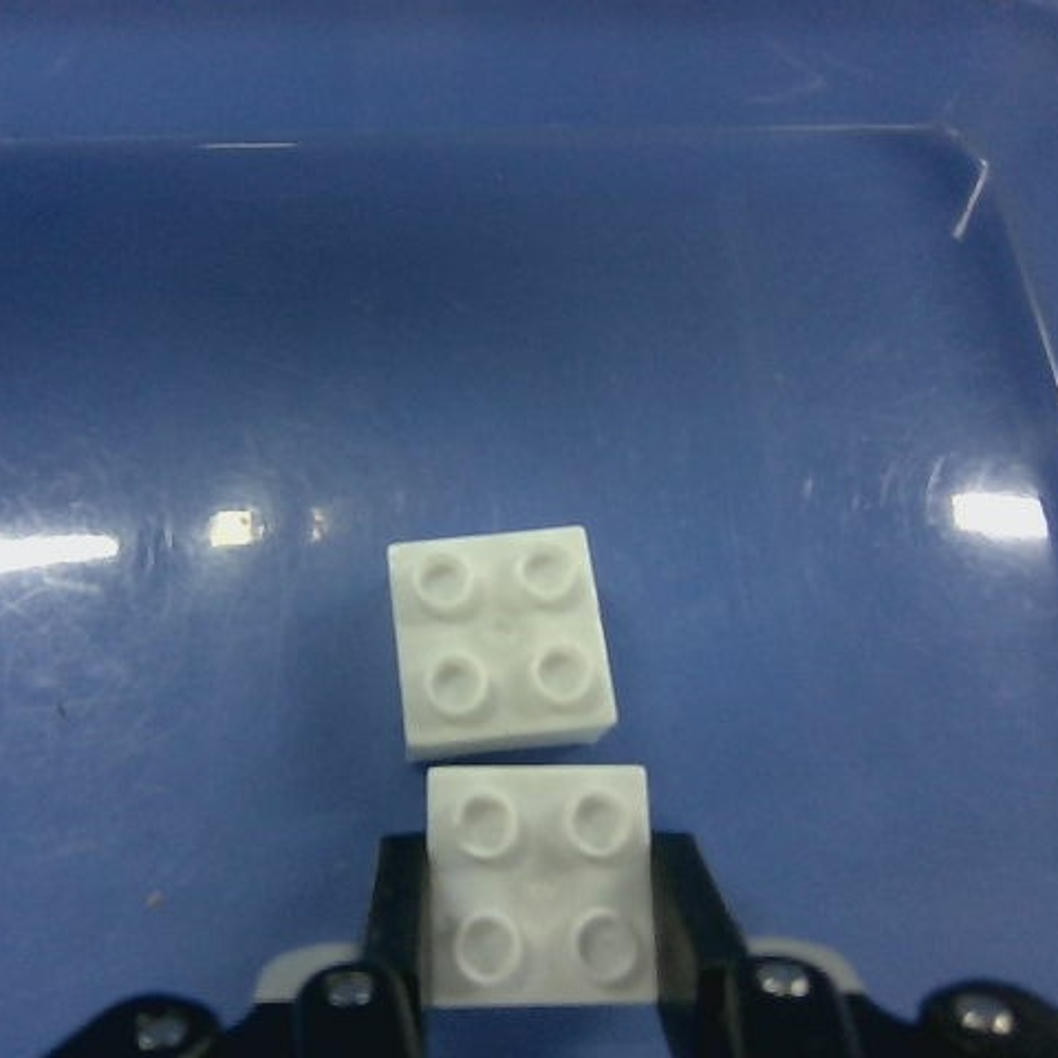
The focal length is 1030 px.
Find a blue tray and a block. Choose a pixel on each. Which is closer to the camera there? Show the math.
Blue tray: at (159, 309), depth ≈ 19.5 cm
Block: at (536, 849), depth ≈ 14.6 cm
Compare the depths: 14.6 < 19.5
Closer: block
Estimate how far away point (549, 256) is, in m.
0.204
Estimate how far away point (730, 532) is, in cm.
18.6
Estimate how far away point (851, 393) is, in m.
0.198
